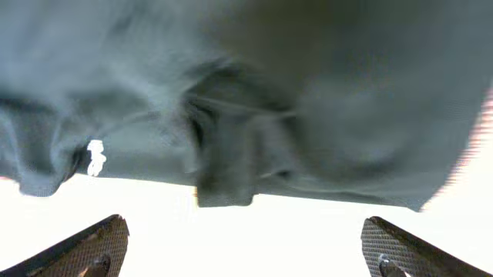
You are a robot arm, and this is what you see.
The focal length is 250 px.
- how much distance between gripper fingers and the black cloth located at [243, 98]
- 0.079 m.
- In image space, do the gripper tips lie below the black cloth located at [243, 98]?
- Yes.
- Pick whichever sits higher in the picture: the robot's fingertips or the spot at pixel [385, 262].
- The robot's fingertips.
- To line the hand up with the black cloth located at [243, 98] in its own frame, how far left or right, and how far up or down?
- Left: 0.001 m, up: 0.030 m.
